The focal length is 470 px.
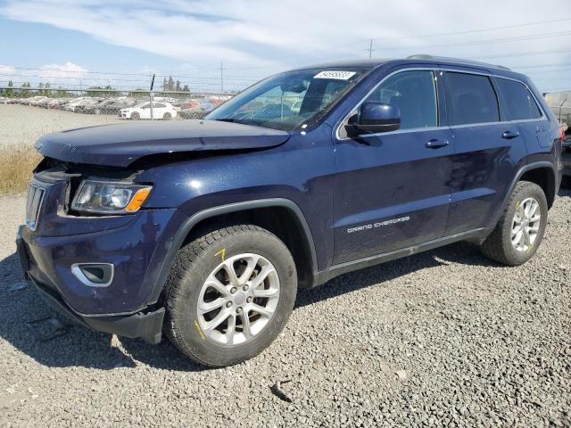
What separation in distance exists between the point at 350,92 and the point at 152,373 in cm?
220

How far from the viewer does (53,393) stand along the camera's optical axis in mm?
2604

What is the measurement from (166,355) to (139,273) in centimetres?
82

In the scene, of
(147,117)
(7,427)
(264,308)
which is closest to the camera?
(7,427)

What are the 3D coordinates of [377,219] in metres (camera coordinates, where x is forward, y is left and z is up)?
(3.29, -0.64, -0.04)

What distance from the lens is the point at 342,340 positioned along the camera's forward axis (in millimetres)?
3176

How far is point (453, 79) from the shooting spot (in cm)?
392

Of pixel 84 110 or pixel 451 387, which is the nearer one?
pixel 451 387

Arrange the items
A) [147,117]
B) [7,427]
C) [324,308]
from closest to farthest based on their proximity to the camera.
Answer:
1. [7,427]
2. [324,308]
3. [147,117]

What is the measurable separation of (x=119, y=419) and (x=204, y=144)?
1.49m

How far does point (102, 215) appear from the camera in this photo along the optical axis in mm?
2453

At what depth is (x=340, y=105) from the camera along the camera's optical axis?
316 centimetres

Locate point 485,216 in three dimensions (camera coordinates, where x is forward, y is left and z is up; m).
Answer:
(4.12, -1.74, -0.02)

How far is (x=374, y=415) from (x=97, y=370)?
163 cm

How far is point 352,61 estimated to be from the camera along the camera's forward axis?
12.3 ft

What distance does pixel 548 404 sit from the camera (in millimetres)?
2500

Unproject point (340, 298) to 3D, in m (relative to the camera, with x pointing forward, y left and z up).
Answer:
(3.83, -0.44, -0.68)

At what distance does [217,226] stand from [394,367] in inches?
53.4

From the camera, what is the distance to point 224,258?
2.67 m

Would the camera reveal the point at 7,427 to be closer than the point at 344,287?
Yes

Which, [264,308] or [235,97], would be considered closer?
[264,308]

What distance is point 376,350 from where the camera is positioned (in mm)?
3031

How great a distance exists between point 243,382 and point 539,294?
2643mm
